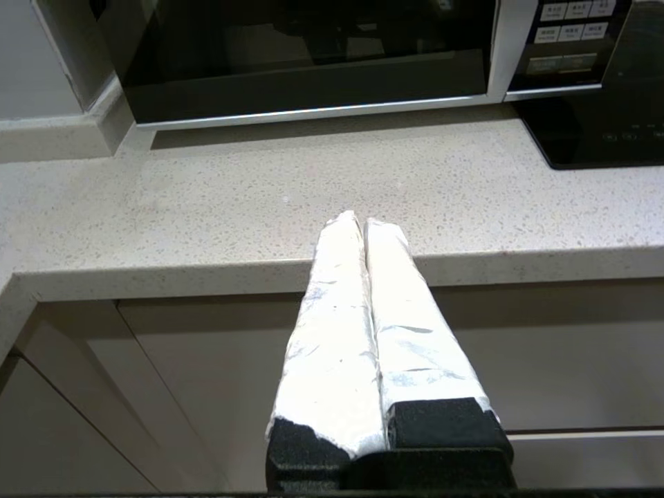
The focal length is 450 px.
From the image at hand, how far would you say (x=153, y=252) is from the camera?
1.224 ft

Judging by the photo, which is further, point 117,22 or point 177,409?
point 177,409

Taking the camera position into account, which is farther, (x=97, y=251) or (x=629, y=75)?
(x=629, y=75)

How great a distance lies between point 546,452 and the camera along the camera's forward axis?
680mm

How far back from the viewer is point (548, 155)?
0.421 metres

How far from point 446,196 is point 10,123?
455 millimetres

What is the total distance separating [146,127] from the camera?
1.545 feet

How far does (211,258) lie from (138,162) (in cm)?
18.2

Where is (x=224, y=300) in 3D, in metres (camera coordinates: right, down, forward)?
(-0.098, 0.047, 0.408)

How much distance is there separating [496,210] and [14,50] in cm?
46.7

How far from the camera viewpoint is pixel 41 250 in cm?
38.6

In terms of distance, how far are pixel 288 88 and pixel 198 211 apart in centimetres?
15.6

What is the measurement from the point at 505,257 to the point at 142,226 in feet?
1.002

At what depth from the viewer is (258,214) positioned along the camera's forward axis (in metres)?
0.398

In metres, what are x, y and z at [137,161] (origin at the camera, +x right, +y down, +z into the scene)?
(-0.205, -0.092, 0.471)

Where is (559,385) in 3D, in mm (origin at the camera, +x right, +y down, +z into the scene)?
(264, 158, 527)

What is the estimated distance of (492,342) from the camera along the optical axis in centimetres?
47.1

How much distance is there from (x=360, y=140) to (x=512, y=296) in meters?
0.212

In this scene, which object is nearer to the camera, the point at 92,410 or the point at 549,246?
the point at 549,246

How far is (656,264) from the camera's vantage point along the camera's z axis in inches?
14.10

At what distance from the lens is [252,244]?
36.9cm
